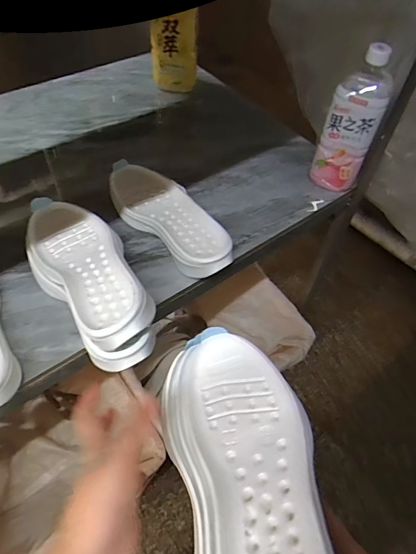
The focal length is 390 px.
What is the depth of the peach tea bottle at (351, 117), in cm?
62.6
